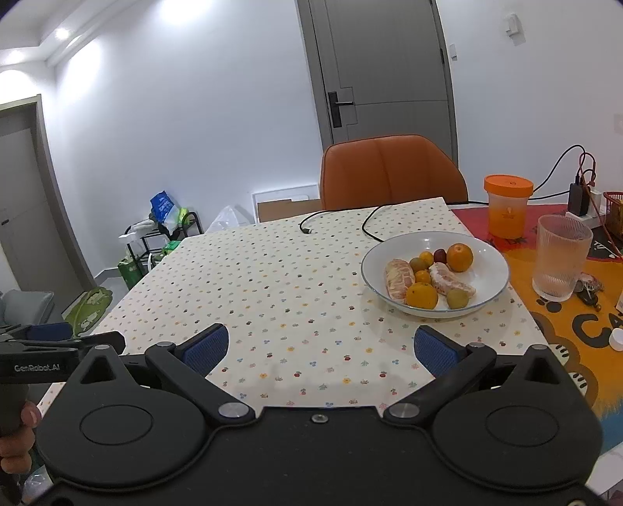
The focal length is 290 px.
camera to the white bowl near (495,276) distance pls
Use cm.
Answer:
34.0 cm.
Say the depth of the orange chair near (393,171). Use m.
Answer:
0.850 m.
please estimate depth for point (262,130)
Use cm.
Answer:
174.1 cm.
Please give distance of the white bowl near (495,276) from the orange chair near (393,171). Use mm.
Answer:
588 mm.
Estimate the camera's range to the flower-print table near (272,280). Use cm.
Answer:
47.8 cm.
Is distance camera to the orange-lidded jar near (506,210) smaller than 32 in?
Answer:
Yes.
